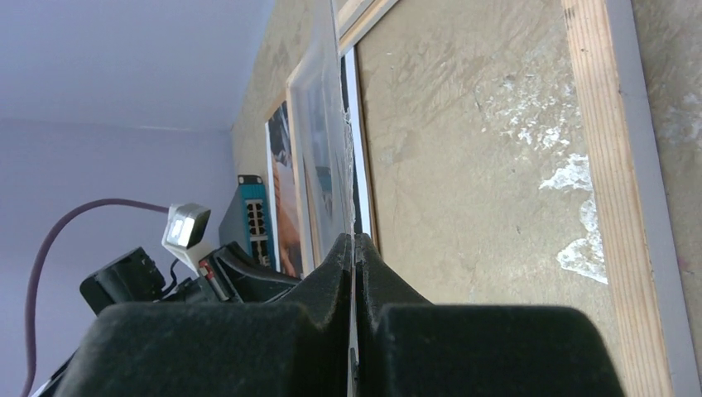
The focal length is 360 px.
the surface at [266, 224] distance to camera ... 62 cm
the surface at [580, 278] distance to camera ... 16 cm
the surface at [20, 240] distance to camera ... 69 cm
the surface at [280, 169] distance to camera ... 54 cm
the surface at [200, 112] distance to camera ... 84 cm
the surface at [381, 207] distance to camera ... 31 cm
